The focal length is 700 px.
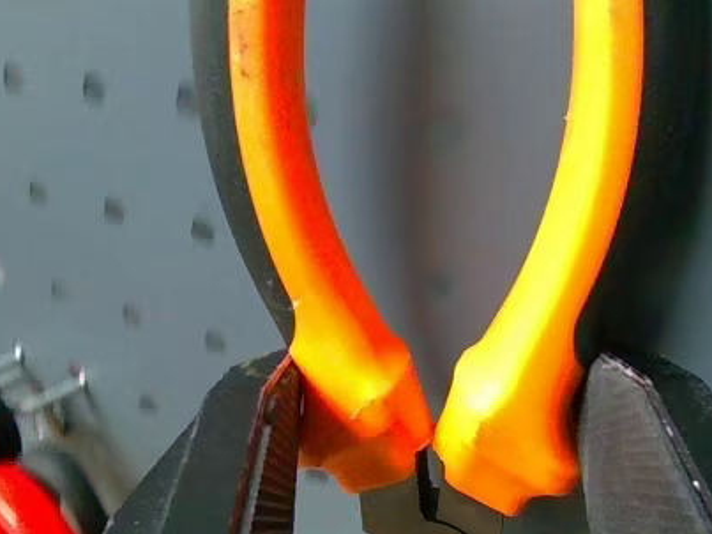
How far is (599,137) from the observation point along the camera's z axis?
0.254ft

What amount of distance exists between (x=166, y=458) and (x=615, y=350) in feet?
0.18

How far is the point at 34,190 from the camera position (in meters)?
0.15

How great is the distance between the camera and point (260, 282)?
0.09m

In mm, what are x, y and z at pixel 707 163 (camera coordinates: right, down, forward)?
(42, -12, 83)

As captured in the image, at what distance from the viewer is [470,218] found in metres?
0.10

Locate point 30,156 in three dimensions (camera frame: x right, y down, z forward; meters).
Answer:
(-0.066, -0.022, 0.144)

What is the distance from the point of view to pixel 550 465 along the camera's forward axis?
0.09 m

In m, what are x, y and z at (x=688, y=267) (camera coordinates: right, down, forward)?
(0.042, 0.000, 0.088)

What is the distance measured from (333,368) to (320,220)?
0.061 feet

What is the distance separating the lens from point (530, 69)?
0.09 meters

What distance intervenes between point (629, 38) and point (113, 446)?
14.7cm

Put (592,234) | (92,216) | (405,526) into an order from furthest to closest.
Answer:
(92,216) → (405,526) → (592,234)

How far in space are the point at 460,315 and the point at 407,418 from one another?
0.070 ft

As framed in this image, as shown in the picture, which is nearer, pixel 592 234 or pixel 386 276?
pixel 592 234

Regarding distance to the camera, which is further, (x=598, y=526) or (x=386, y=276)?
(x=386, y=276)

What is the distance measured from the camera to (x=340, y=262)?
88mm

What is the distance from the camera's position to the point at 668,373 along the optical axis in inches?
3.06

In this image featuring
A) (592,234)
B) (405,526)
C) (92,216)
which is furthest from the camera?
(92,216)

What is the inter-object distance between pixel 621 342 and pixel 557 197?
0.92 inches

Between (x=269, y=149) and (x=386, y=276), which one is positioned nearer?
(x=269, y=149)

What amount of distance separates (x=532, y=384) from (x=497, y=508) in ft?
0.07

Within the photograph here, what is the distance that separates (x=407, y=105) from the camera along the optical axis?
0.323ft
